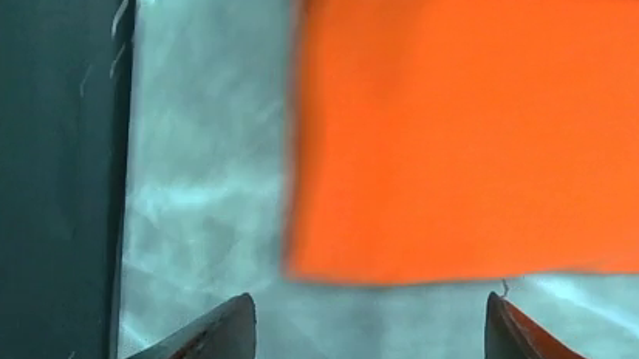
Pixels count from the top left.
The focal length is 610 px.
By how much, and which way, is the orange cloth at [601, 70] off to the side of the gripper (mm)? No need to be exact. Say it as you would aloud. right by seventy-eight millimetres
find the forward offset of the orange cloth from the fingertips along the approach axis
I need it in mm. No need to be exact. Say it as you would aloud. ninety-seven millimetres
